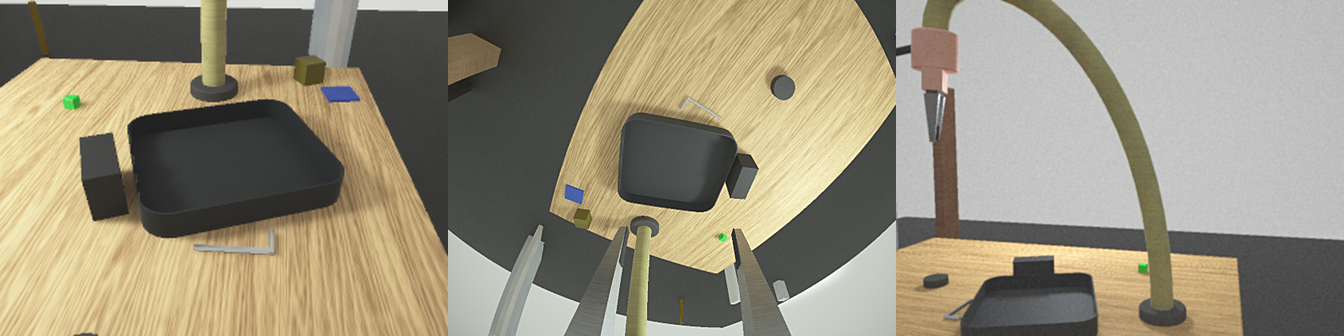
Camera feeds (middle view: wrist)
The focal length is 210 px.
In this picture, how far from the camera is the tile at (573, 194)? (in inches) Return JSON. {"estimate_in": 22.1}
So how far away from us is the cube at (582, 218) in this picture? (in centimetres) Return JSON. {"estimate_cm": 57.1}
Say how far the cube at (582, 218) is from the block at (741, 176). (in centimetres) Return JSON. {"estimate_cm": 45.4}
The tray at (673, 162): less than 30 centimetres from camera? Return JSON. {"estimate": false}
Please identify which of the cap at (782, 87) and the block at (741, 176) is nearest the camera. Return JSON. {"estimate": "cap"}
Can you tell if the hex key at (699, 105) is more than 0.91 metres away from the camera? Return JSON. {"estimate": false}
